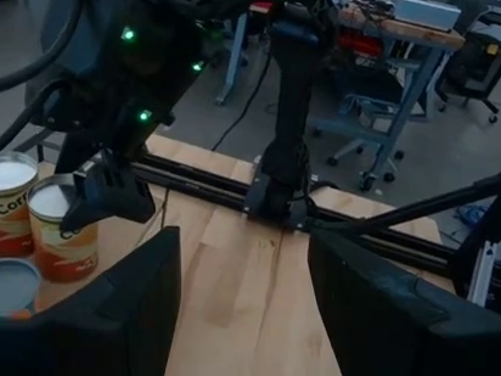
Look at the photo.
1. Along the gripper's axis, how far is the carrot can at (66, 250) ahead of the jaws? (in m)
0.25
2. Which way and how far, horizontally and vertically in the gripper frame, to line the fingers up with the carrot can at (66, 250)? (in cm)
left 16, down 14
